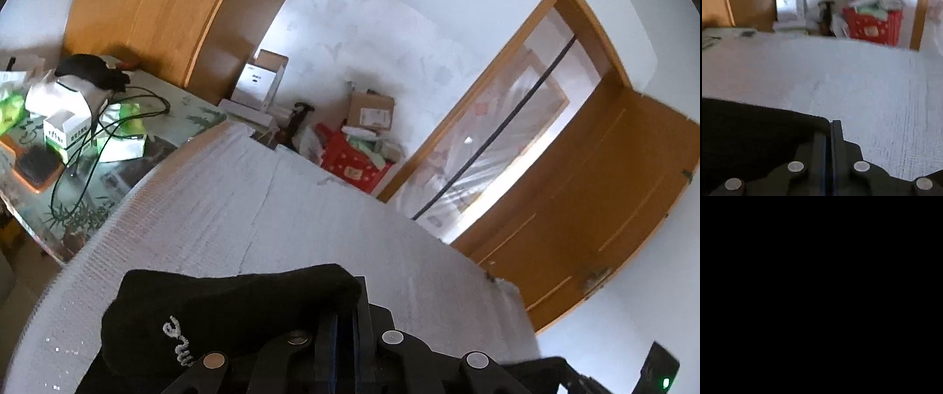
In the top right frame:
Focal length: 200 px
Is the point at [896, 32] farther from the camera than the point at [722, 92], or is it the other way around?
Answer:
the point at [896, 32]
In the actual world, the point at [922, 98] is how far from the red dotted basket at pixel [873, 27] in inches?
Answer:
31 inches
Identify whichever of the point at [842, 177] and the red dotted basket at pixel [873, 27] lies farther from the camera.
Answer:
the red dotted basket at pixel [873, 27]
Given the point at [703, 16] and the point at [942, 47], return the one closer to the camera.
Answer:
the point at [703, 16]
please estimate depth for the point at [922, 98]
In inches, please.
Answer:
13 inches
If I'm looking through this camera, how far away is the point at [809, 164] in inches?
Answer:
4 inches
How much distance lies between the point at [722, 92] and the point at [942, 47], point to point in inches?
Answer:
70 inches
